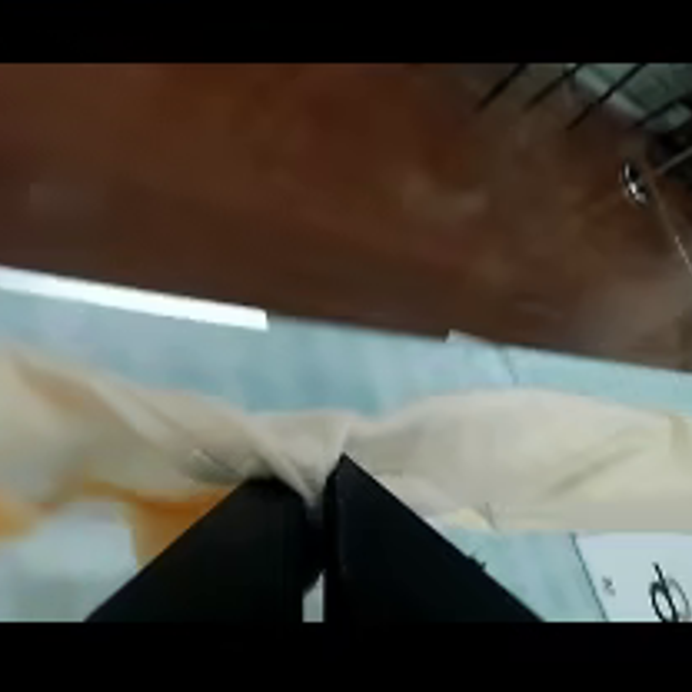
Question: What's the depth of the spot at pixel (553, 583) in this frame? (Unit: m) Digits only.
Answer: 0.913

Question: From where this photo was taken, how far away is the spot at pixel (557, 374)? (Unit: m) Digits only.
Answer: 1.148

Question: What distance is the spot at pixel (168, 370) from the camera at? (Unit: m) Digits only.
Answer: 0.674

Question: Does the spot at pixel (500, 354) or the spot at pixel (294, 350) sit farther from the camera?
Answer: spot at pixel (500, 354)

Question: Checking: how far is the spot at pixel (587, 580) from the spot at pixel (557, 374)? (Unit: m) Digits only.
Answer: 0.306

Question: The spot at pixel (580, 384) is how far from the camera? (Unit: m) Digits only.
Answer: 1.186

